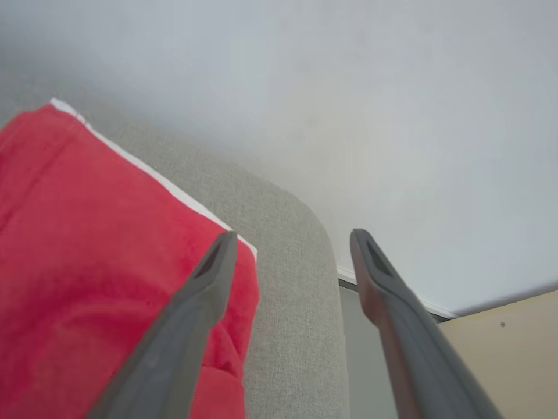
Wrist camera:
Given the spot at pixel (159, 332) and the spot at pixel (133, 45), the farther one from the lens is the spot at pixel (133, 45).
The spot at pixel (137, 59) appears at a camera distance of 35 centimeters.
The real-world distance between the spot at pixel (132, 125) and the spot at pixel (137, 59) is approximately 16 centimeters.
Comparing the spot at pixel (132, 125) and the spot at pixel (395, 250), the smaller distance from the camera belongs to the spot at pixel (132, 125).
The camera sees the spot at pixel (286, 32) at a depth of 32 centimeters.
